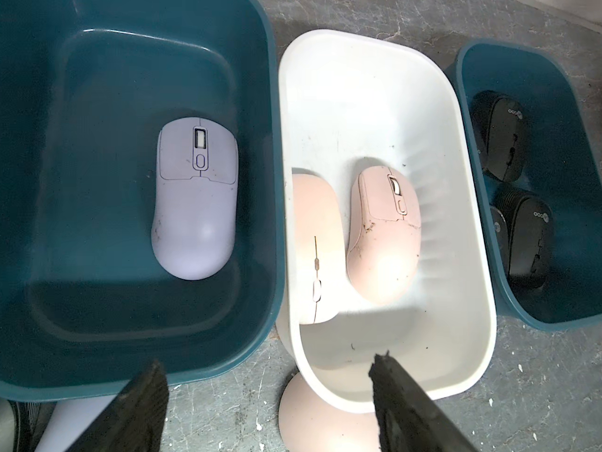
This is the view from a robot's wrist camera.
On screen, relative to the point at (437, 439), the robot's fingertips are higher.
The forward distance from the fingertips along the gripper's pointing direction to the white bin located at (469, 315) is 12 centimetres.
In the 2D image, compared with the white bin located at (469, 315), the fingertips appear lower.
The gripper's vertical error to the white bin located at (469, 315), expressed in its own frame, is 9 centimetres down.
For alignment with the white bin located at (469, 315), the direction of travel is right.
